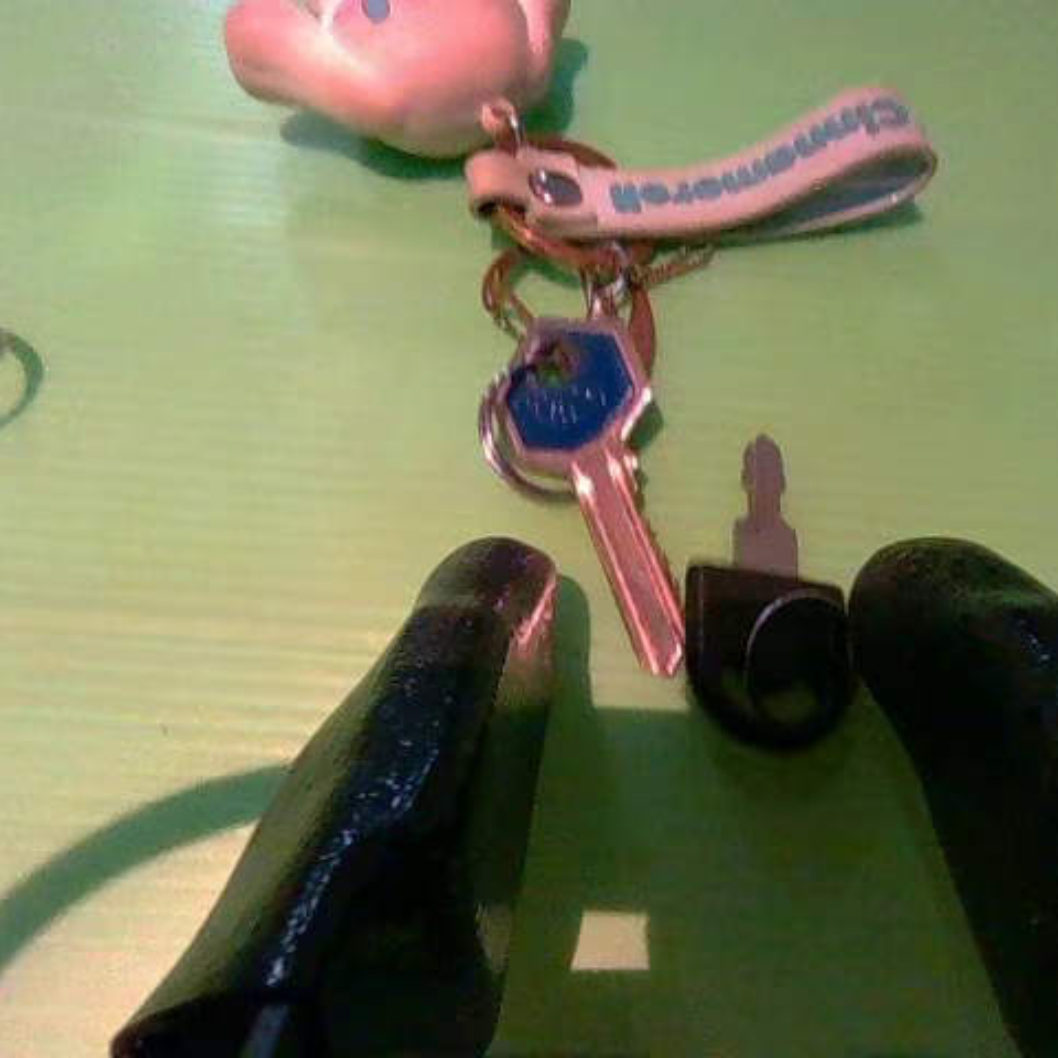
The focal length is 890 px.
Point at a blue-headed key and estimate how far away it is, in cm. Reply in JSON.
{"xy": [576, 408], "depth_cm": 12.1}
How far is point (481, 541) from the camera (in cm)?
11.0
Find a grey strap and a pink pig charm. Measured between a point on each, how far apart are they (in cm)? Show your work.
Grey strap: at (761, 175), depth ≈ 13.7 cm
Pink pig charm: at (384, 49), depth ≈ 12.8 cm
Difference across the image ≈ 5.7 cm
Depth difference = 13.7 - 12.8 = 0.9 cm
Distance = √(difference across the image² + depth difference²) = √(5.7² + 0.9²) = 5.8 cm
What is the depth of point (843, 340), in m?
0.136
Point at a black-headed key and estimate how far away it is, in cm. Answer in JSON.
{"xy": [765, 644], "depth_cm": 10.4}
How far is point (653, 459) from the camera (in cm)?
12.3
